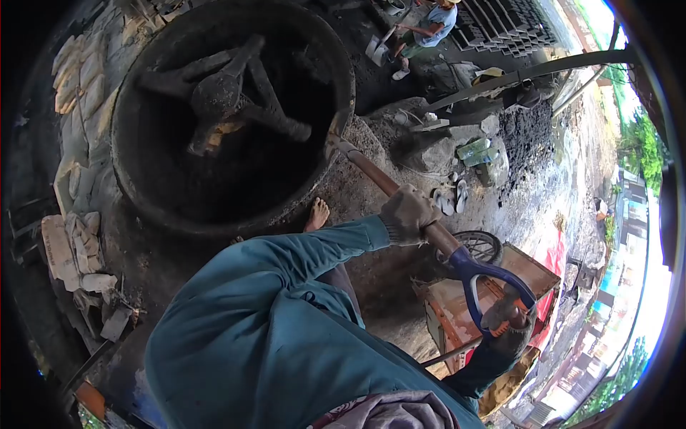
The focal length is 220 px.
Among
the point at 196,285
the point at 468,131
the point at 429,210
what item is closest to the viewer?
the point at 196,285

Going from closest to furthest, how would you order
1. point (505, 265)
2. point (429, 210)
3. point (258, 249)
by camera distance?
point (258, 249)
point (429, 210)
point (505, 265)

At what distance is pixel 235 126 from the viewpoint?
1.24m

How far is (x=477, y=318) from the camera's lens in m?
0.29

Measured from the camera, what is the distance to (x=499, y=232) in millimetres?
1919

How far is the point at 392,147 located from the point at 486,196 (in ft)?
3.45

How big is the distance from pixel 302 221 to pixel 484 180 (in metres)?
1.39

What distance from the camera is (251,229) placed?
3.550 feet

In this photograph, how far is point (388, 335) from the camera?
1589 mm

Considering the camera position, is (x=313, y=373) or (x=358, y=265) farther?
(x=358, y=265)

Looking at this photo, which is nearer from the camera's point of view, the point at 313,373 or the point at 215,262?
the point at 313,373

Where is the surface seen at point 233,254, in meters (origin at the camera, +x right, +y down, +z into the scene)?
(-0.150, 0.054, 0.281)

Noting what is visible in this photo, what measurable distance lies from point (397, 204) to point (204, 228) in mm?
1188

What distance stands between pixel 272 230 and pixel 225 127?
29.48 inches

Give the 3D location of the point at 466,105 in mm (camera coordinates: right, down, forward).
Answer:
(1119, -985, 1547)

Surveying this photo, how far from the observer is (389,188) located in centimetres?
48.5

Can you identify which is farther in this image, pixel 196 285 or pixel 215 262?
pixel 215 262

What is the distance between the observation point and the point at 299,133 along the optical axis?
1.15 m

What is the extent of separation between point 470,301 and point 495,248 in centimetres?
116.9

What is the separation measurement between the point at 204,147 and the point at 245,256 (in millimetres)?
1048

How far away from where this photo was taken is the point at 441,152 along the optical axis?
1292mm

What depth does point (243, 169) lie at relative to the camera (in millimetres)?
1568

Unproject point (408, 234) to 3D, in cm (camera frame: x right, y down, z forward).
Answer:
(12.4, 3.2, 39.0)
